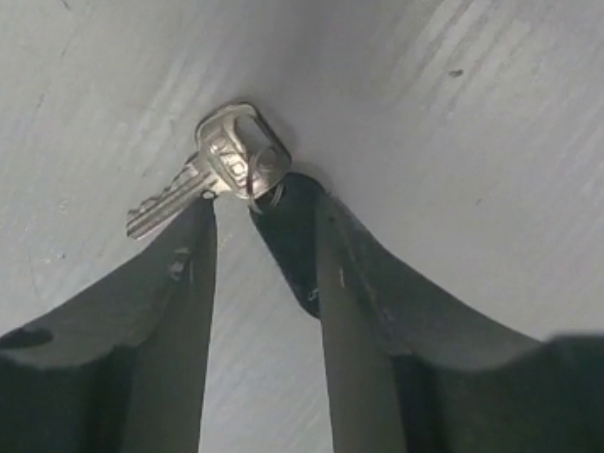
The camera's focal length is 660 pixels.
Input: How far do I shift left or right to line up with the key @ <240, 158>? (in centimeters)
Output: 0.6 cm to the left.
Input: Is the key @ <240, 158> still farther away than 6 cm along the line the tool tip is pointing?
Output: Nope.
